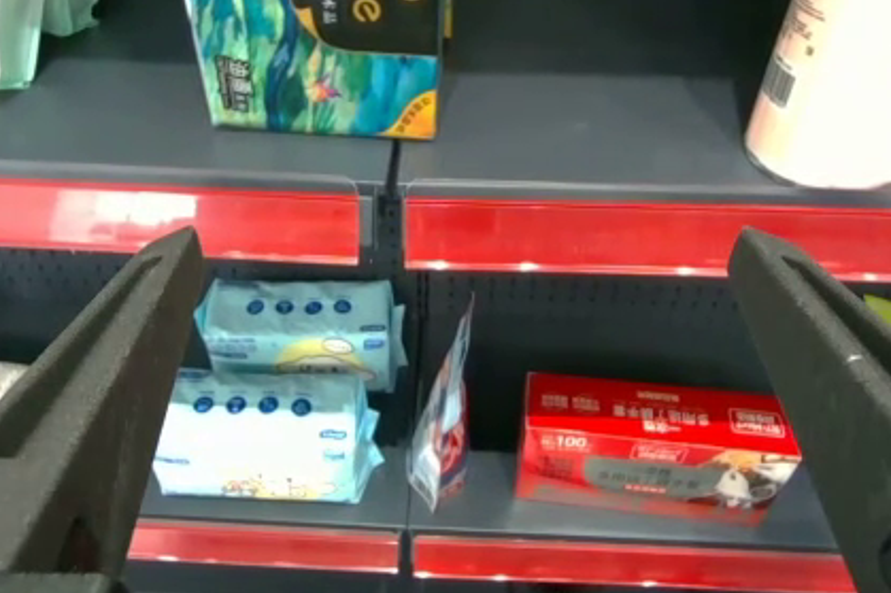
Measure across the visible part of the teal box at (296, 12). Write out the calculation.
Real size ≈ 13.7 cm
Endpoints: (190, 12), (445, 12)
Size in the image = 445 - 190 = 255 px
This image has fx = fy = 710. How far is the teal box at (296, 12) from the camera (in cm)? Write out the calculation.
Distance = focal length × real size / size in the image = 710 × 13.7 / 255 = 38.1 cm
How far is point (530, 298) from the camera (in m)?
0.758
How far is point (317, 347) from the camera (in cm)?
71.1
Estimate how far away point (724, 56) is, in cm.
50.8
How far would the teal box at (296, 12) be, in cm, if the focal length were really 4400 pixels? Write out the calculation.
Distance = focal length × real size / size in the image = 4400 × 13.7 / 255 = 236.4 cm
